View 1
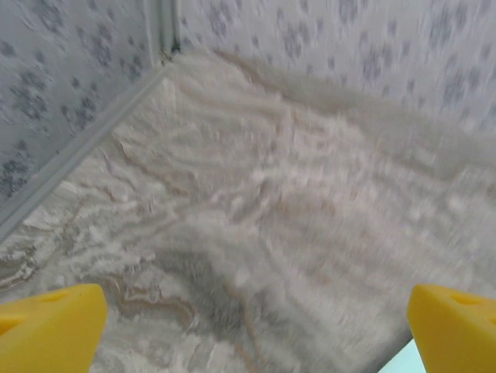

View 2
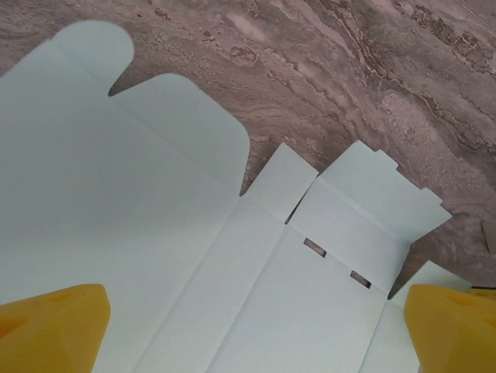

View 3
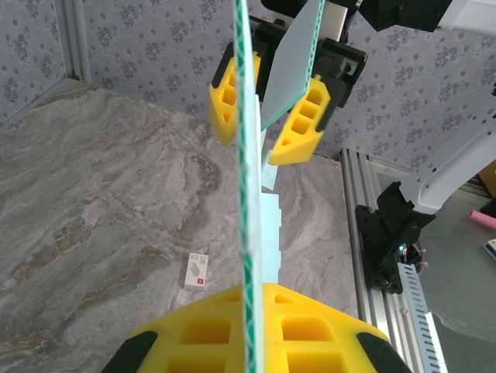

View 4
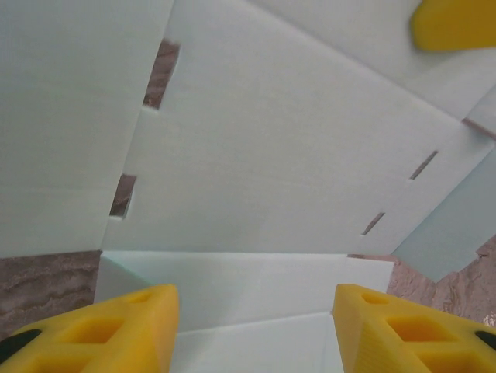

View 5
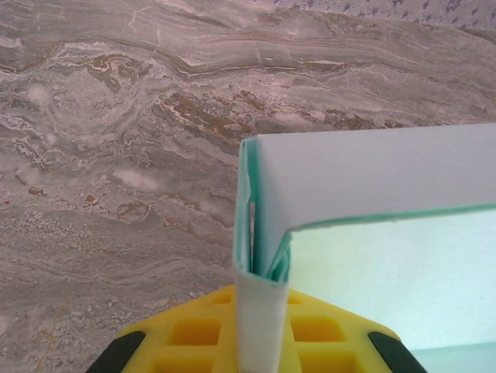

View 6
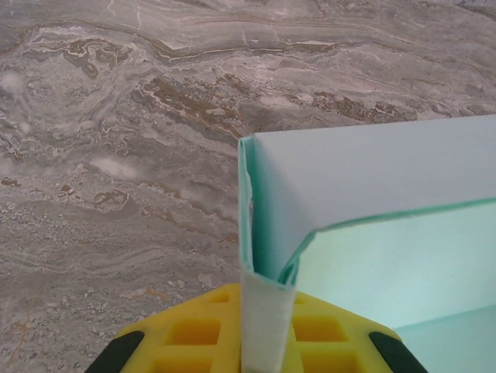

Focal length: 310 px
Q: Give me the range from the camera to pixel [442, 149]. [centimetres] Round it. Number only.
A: 9
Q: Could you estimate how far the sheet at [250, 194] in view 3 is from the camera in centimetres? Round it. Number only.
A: 6
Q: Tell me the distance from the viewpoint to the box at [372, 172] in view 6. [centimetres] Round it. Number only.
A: 8
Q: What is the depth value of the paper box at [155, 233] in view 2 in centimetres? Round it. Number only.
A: 19
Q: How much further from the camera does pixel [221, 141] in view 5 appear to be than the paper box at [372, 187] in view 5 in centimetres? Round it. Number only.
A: 19
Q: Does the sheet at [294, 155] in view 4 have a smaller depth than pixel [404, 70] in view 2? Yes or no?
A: Yes
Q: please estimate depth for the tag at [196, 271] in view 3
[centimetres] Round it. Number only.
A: 46
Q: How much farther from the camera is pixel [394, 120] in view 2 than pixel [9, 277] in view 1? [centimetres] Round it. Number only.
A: 6
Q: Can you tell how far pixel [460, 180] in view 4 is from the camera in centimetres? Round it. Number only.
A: 19
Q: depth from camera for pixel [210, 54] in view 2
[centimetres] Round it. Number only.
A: 22
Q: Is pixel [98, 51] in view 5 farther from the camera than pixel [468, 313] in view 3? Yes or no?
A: No
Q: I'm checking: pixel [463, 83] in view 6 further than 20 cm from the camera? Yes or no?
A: Yes
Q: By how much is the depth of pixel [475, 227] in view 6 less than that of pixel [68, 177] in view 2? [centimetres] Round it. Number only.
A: 5
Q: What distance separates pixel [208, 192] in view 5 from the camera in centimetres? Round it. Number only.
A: 23
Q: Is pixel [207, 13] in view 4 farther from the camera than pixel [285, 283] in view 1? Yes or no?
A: No
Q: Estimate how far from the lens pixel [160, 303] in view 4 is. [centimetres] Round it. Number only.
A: 8
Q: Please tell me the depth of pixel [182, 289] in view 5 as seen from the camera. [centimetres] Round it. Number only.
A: 19
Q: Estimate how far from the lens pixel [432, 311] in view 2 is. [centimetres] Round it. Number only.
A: 8
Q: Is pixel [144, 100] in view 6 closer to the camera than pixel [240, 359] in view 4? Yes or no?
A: No
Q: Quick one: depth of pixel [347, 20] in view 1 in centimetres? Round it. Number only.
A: 39
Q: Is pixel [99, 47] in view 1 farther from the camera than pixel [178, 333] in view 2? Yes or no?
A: Yes
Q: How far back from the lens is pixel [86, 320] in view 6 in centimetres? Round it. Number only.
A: 17
